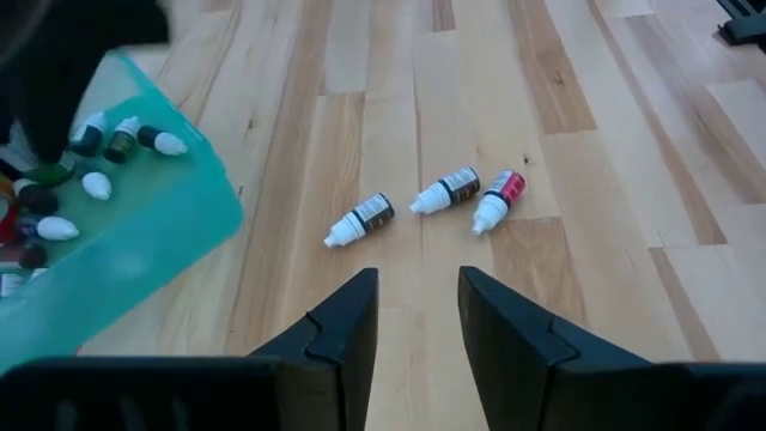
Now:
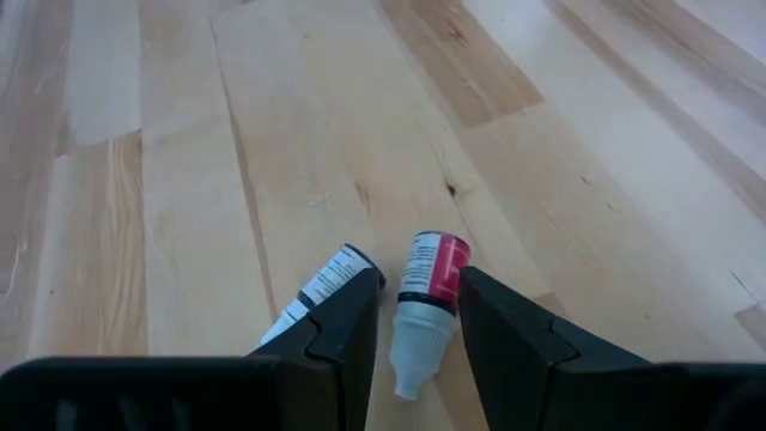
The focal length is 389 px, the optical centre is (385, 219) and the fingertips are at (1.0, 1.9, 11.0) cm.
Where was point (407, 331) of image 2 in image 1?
[486, 205]
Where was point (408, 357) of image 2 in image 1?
[484, 214]
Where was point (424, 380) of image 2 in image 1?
[486, 229]
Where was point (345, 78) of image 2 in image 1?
[484, 91]
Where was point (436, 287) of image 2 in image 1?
[504, 191]
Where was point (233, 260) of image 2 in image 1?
[405, 163]
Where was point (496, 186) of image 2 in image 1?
[550, 164]
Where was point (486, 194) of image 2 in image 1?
[543, 167]
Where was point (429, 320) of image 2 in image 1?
[498, 203]
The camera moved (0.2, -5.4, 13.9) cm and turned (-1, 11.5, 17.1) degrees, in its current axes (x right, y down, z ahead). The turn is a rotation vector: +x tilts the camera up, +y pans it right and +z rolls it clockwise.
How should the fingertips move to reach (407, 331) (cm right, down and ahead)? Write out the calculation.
Match in image 1: (486, 205)
Lens distortion: small
Without the rotation = (486, 205) rotated by (1, -11.5, -17.1) degrees = (398, 182)
Parallax in y = 182 − 331 = -149 px
Pixels from centre = 182 − 219 = -37 px
Depth = (focal length × move down − pixels from centre × move ahead) / parallax = (389 × (-5.4) − (-37) × 13.9) / (-149) = (-2100.6 − (-514.3)) / (-149) = -1586.3 / (-149) = 10.6 cm
Right of the camera = (x − centre x) × depth / focal length = (407 − 385) × 10.6 / 389 = 0.6 cm
Down from the camera = (y − centre y) × depth / focal length = (331 − 219) × 10.6 / 389 = 3.1 cm
Offset = (right, down, depth) − fingertips = (0.6, 3.1, 10.6) − (1.0, 1.9, 11.0) = (-0.4, 1.2, -0.4) cm
Would the fingertips close on that exact spot? maybe
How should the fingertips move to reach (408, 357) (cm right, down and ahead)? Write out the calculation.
Match in image 1: (484, 214)
Lens distortion: small
Without the rotation = (484, 214) rotated by (1, -11.5, -17.1) degrees = (398, 191)
Parallax in y = 191 − 357 = -166 px
Pixels from centre = 191 − 219 = -28 px
Depth = (focal length × move down − pixels from centre × move ahead) / parallax = (389 × (-5.4) − (-28) × 13.9) / (-166) = (-2100.6 − (-389.2)) / (-166) = -1711.4 / (-166) = 10.3 cm
Right of the camera = (x − centre x) × depth / focal length = (408 − 385) × 10.3 / 389 = 0.6 cm
Down from the camera = (y − centre y) × depth / focal length = (357 − 219) × 10.3 / 389 = 3.7 cm
Offset = (right, down, depth) − fingertips = (0.6, 3.7, 10.3) − (1.0, 1.9, 11.0) = (-0.4, 1.8, -0.7) cm
Would the fingertips close on that exact spot? maybe
